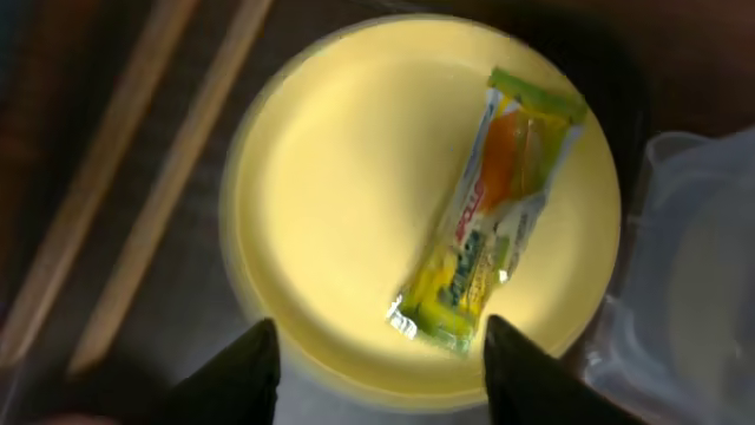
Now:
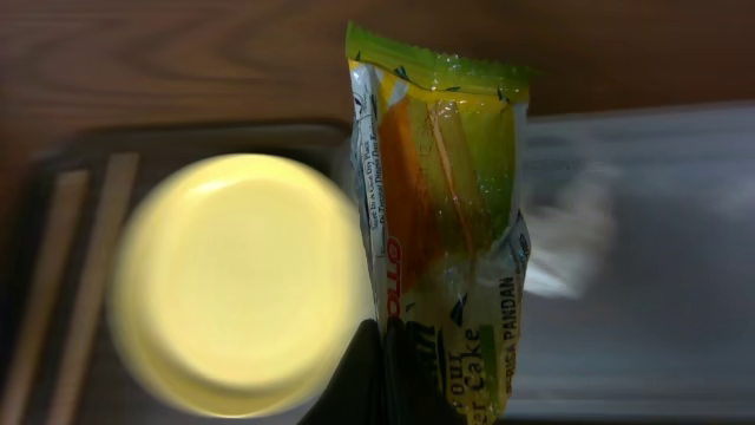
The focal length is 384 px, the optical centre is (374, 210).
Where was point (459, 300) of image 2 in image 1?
moved
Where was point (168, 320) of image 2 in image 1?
[303, 237]
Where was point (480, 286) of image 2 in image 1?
moved
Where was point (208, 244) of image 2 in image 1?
[384, 155]
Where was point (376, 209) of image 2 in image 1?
moved
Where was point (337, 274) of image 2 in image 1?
[563, 254]
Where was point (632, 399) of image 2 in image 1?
out of view
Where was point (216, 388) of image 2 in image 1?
[351, 347]
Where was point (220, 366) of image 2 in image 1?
[360, 319]
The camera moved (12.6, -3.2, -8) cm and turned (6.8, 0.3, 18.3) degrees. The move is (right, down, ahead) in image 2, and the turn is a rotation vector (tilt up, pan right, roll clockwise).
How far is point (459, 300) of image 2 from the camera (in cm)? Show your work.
Match in image 1: it moved, so can't triangulate
Estimated depth ≈ 10.4 cm
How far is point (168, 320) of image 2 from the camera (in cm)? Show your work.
Match in image 1: (303, 237)
Lens distortion: small
Without the rotation = (303, 237) rotated by (-6.8, -0.3, -18.3) degrees = (319, 305)
Parallax in x = 319 - 168 = 151 px
Pixels from centre = 319 - 374 = -55 px
Depth = (focal length * move right - pixels from centre * move ahead) / parallax = (384 * 12.6 - (-55) * (-8)) / 151 = (4838.4 - 440) / 151 = 4398.4 / 151 = 29.1 cm
